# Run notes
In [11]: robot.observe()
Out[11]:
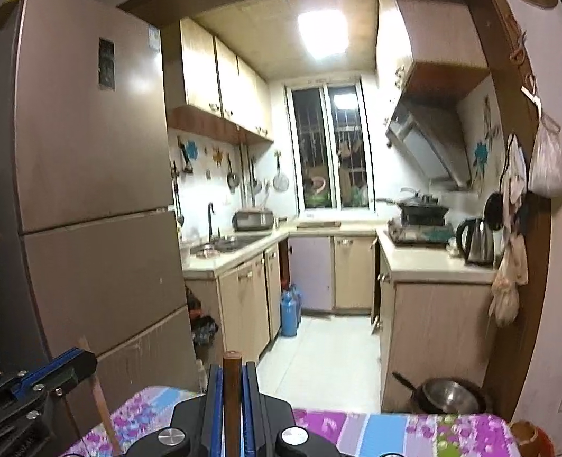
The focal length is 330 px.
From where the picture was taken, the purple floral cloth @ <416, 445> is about 16.2 inches away.
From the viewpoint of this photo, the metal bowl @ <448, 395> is 45.2 inches away.
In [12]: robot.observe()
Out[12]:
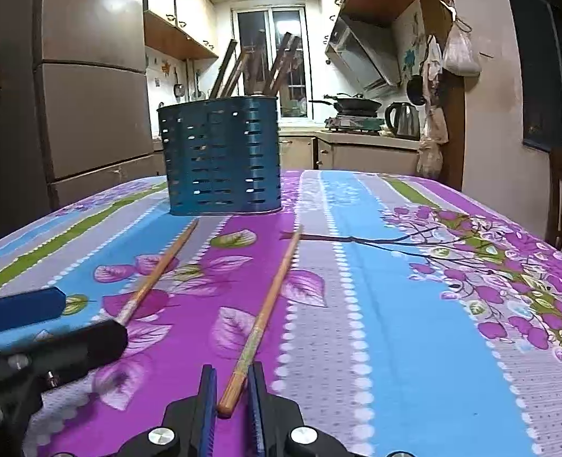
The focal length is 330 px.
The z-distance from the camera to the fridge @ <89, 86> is 32.1 inches.
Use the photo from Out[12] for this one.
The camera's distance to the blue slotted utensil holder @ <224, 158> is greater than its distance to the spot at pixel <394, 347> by 8.9 inches.
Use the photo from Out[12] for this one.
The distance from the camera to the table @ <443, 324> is 6.5 inches.
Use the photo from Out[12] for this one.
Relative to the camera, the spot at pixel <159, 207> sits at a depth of 17.1 inches.
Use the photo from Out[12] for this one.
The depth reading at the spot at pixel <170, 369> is 5.2 inches.
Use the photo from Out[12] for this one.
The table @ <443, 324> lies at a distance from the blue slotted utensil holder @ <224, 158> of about 11.6 inches.
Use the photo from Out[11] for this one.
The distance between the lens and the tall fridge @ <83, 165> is 27.7 inches.
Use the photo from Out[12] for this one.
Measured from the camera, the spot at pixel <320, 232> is 12.6 inches away.
